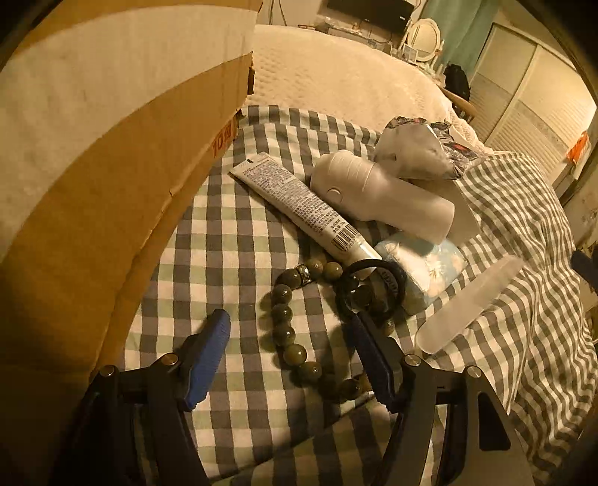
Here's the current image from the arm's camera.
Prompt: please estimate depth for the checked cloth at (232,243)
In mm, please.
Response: about 124 mm

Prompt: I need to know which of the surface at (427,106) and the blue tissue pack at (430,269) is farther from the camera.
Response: the surface at (427,106)

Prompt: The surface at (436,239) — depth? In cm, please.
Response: about 12.5 cm

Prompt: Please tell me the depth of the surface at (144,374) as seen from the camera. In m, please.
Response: about 0.061 m

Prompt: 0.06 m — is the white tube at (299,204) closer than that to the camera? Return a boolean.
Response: false

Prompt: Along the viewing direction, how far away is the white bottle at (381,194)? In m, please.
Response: about 0.127 m

